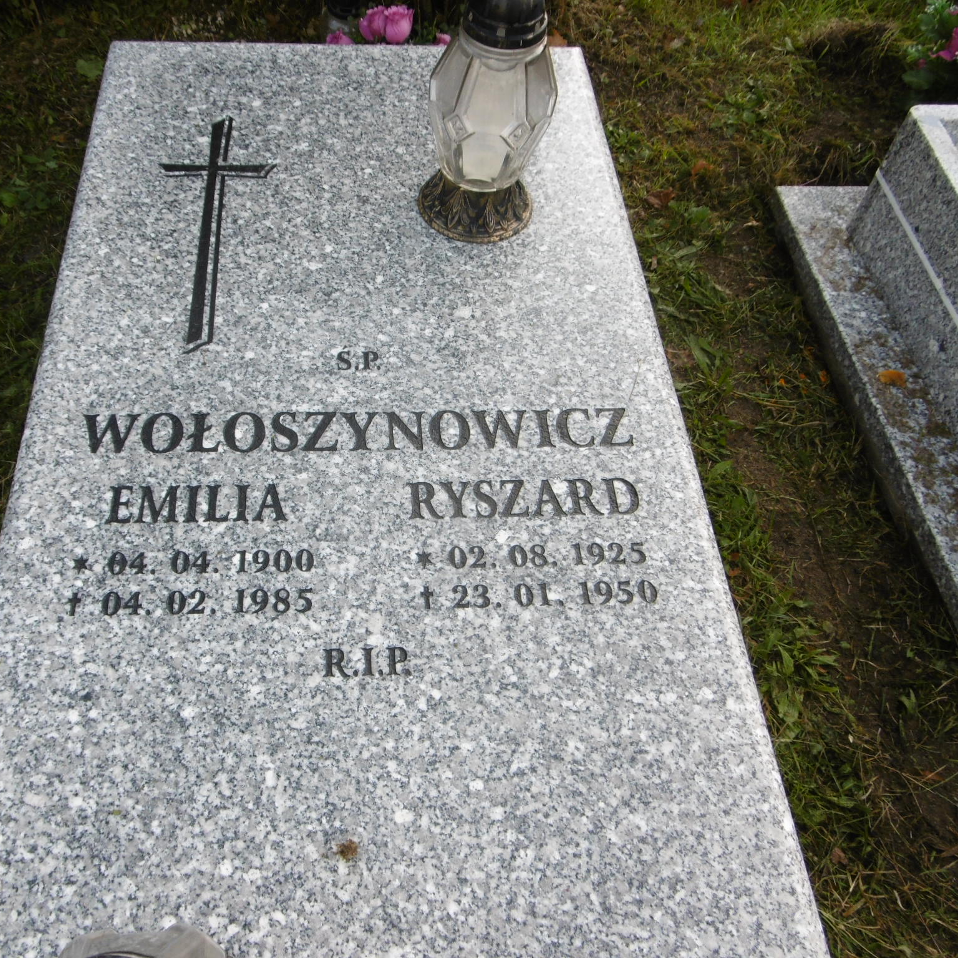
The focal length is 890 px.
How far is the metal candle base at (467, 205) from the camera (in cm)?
125.9
